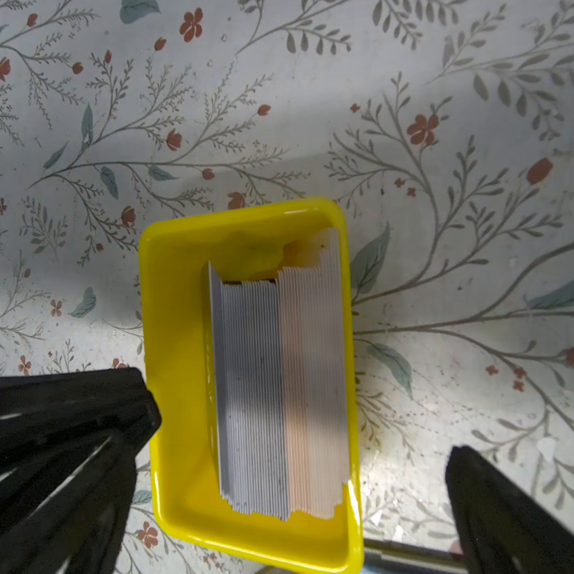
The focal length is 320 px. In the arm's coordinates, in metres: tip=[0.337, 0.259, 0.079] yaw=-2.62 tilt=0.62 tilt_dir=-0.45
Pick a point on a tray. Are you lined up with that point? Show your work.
Tray: at (172, 348)
Going straight down, the gripper lands at: (313, 432)
Gap right in the picture ≈ -0.070 m
Gap up in the picture ≈ 0.023 m
Picture right, in the arm's axes = (cos(yaw), sin(yaw)) = (cos(-2.62), sin(-2.62)) = (-0.867, -0.498)
Picture up, in the arm's axes = (-sin(yaw), cos(yaw)) = (0.498, -0.867)
Move = gap right × picture right + gap up × picture up = -0.070 × (-0.867, -0.498) + 0.023 × (0.498, -0.867) = (0.072, 0.015) m
Target = tip + move = (0.337, 0.259) + (0.072, 0.015) = (0.409, 0.274) m
Distance to move = √(0.072² + 0.015²) = 0.074 m
Lined up (within 0.02 m)? 0.074 ≥ 0.02, so no
